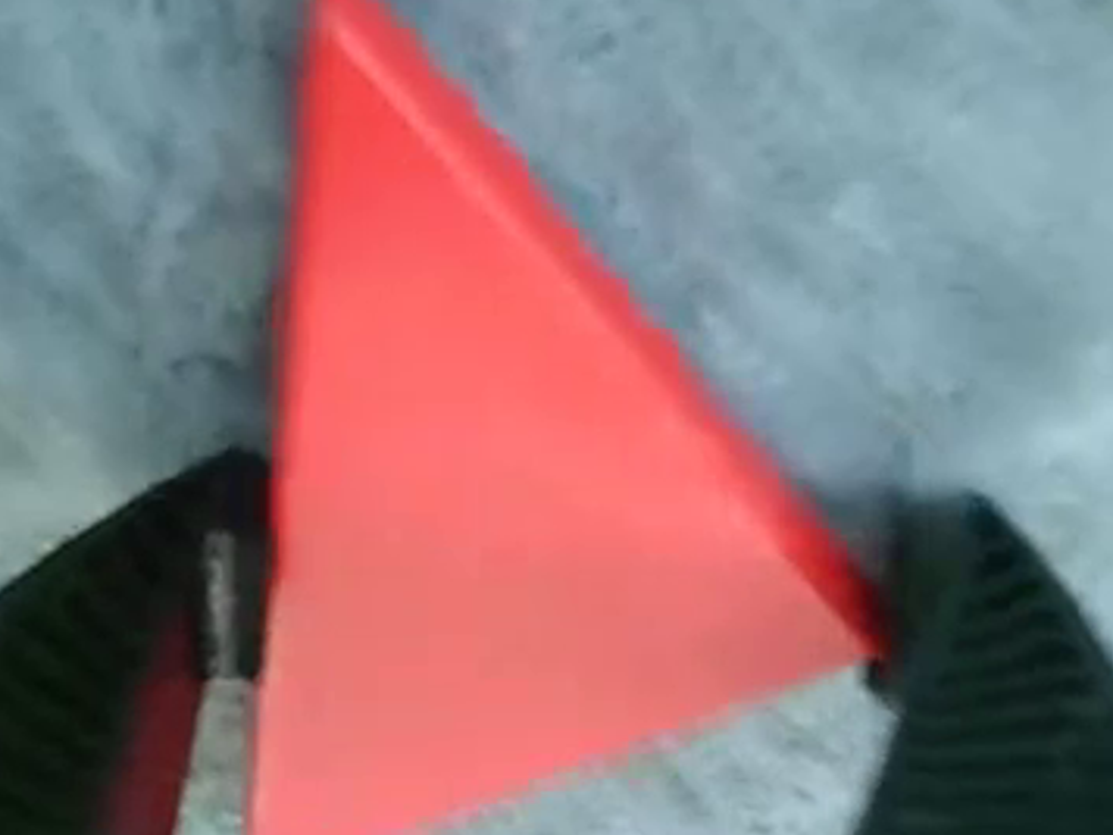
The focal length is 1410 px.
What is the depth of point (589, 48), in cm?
9.3
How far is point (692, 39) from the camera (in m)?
0.092
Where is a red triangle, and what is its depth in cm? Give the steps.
Pixel: (539, 564)
Edge pixels: (280, 423), (767, 458)
Size in the image = sqrt((767 - 280)^2 + (458 - 423)^2) = 488 px
Actual size: about 3.6 cm
Distance = focal length * actual size / size in the image = 1410 * 3.6 / 488 = 10.4 cm
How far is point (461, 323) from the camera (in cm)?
9.6
